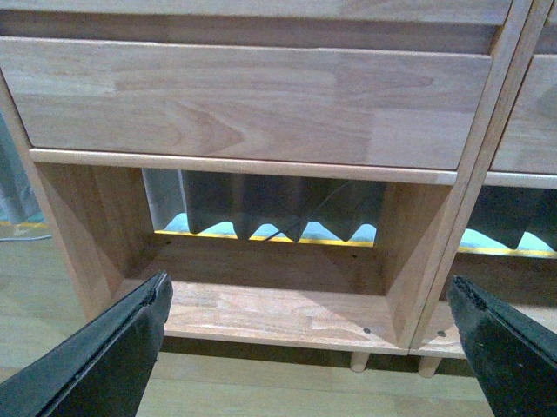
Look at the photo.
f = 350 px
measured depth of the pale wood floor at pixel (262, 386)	0.702 metres
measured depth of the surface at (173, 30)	0.366 metres
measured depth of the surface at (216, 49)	0.368 metres
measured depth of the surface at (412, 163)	0.429 metres
